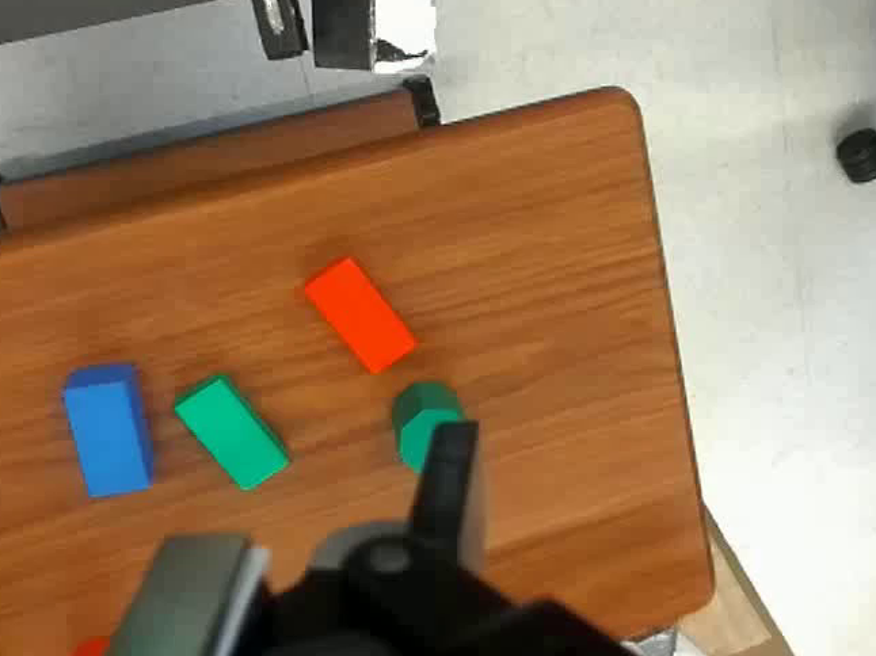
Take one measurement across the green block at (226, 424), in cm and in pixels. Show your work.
True size ≈ 6.1 cm
Endpoints: (194, 387), (270, 476)
Size in pixels = √((270 − 194)² + (476 − 387)²) = 117 px
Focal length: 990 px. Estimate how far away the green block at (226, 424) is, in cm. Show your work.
Depth = focal length × true size / size in pixels = 990 × 6.1 / 117 = 51.6 cm
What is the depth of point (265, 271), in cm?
50.9
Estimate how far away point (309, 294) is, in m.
0.505
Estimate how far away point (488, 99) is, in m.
1.207
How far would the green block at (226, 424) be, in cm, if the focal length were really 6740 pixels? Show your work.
Depth = focal length × true size / size in pixels = 6740 × 6.1 / 117 = 351.4 cm
